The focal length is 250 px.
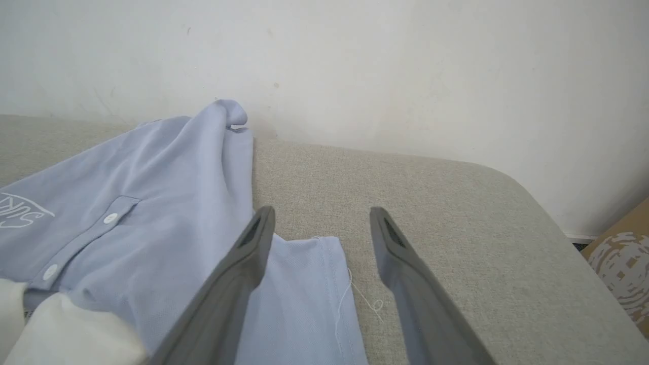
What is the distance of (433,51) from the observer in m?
0.421

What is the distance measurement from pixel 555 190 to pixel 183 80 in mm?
875

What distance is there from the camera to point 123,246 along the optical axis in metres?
0.197

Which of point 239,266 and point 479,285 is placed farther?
point 479,285

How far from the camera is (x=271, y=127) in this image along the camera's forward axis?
0.541m

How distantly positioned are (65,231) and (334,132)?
1.436 ft

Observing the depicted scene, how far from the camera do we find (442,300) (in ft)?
0.214

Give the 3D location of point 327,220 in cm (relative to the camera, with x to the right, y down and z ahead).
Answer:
(0.5, 4.1, 26.3)

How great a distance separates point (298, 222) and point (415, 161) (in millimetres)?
238

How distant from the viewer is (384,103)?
48.7cm

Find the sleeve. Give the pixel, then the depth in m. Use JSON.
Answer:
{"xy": [304, 284], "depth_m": 0.195}

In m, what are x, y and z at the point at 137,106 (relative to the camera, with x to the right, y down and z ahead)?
(-0.397, -0.162, 0.529)

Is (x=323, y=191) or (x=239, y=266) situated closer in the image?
(x=239, y=266)

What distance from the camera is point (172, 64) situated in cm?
46.7

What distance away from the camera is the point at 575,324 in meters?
0.212

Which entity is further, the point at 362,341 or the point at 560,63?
the point at 560,63

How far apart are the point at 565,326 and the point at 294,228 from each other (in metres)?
0.259

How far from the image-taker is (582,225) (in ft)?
2.154
